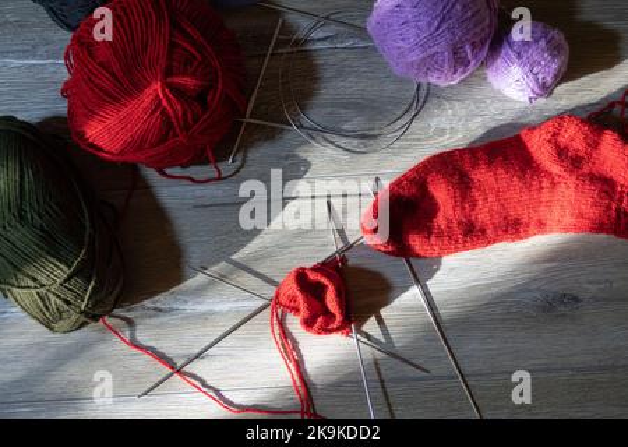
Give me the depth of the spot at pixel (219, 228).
roughly 30.0 in
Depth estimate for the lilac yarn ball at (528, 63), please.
roughly 28.2 in
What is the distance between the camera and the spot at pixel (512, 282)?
roughly 29.9 in
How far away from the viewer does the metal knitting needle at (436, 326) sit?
roughly 29.7 in
